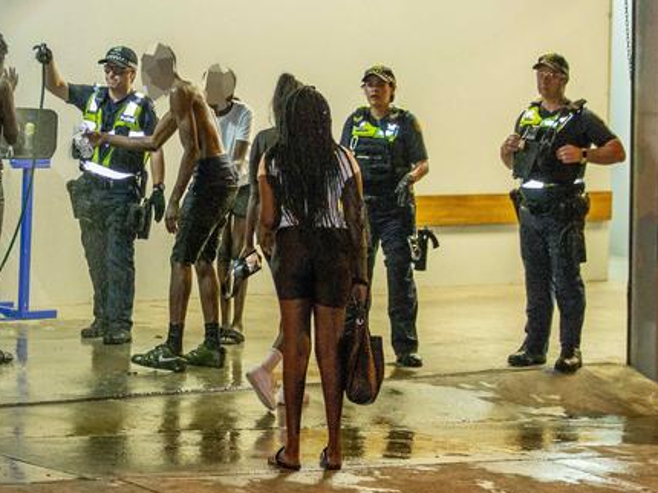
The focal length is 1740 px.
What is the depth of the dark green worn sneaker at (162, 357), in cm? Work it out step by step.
Edges: (130, 357), (186, 365)
Actual size across the line of sight ≈ 38.1 cm
Size in the image = √((186 - 130)² + (365 - 357)²) = 57 px
Depth = focal length · actual size / size in the image = 1740 · 38.1 / 57 = 1163.1 cm
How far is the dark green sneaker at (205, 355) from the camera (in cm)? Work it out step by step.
Edges: (184, 355), (225, 357)
Actual size across the line of sight ≈ 27.8 cm
Size in the image = √((225 - 184)² + (357 - 355)²) = 41 px
Depth = focal length · actual size / size in the image = 1740 · 27.8 / 41 = 1179.8 cm
